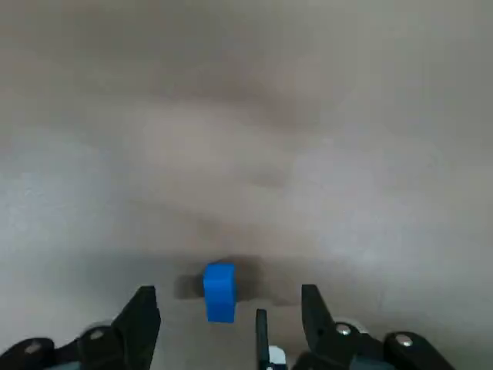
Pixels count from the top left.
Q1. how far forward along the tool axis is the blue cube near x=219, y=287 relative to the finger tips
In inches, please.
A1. 1.6

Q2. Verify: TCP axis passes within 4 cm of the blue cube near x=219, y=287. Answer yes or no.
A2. Yes

